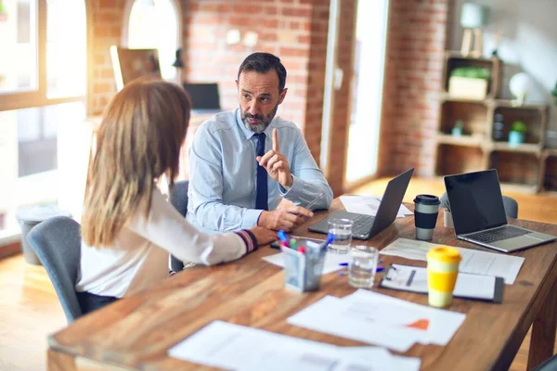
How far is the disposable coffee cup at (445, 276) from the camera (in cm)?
193.4
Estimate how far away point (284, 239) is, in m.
2.235
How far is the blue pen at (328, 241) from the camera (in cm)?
227.6
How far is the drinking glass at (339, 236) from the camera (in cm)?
239.8
